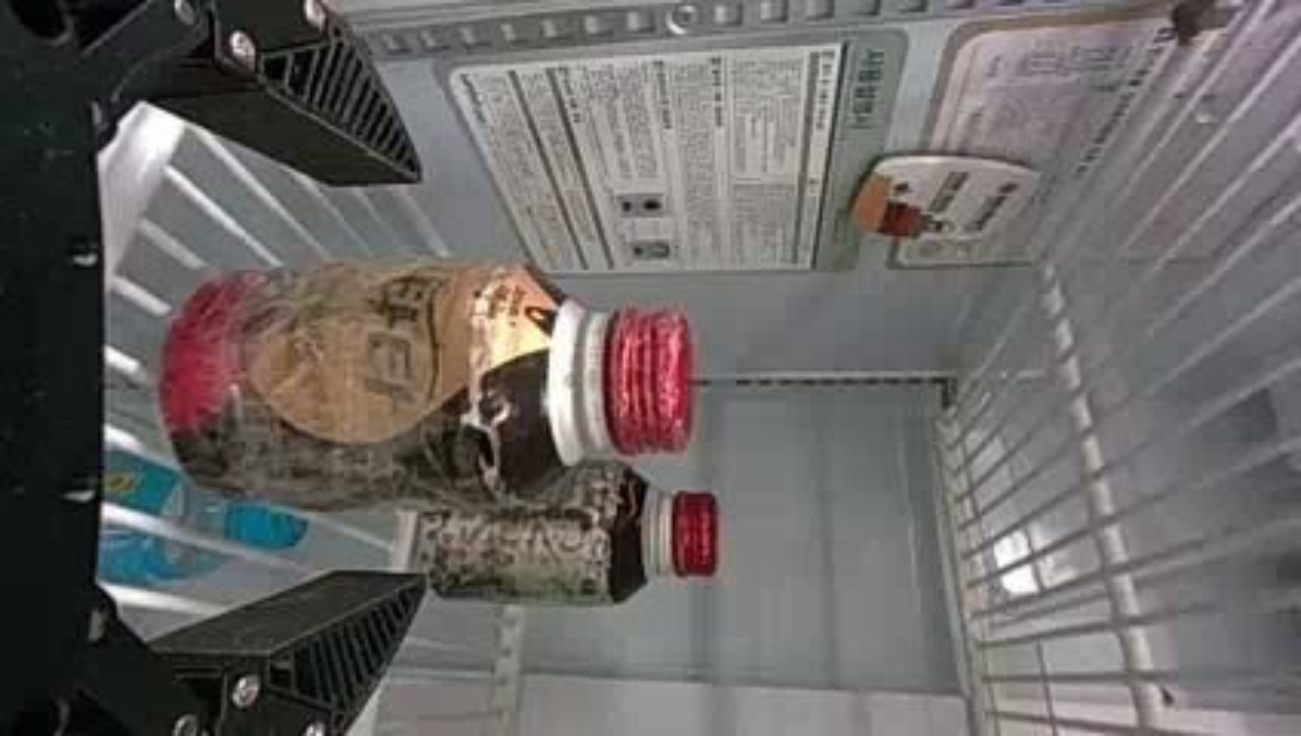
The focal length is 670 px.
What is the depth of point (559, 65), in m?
0.232
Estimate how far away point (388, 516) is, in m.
0.280
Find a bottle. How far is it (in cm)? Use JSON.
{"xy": [409, 381], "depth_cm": 15.0}
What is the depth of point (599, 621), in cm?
42.9
